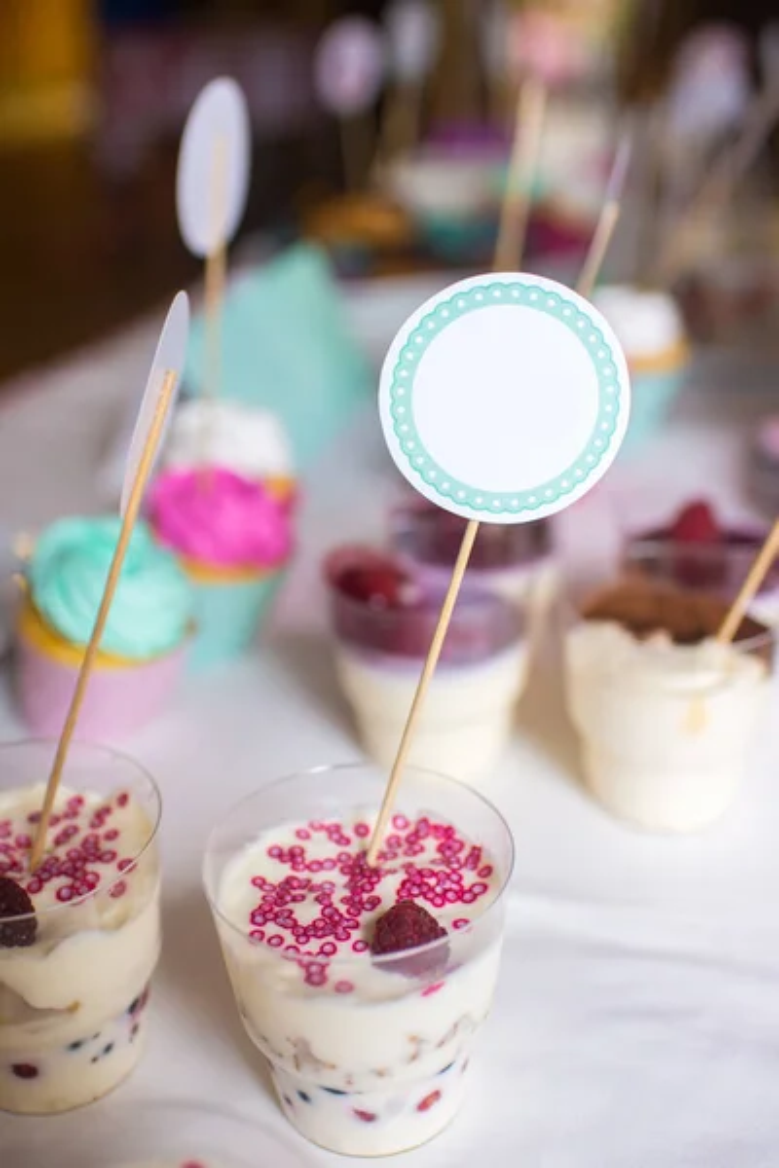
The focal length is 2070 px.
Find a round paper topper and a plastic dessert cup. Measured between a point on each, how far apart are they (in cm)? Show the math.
Round paper topper: at (505, 398), depth ≈ 44.8 cm
Plastic dessert cup: at (337, 954), depth ≈ 44.0 cm
Gap across the image ≈ 12.4 cm
Depth gap = 44.8 − 44.0 = 0.8 cm
Distance = √(gap across the image² + depth gap²) = √(12.4² + 0.8²) = 12.4 cm
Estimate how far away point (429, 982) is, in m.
0.432
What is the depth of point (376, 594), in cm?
56.1
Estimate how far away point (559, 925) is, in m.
0.513
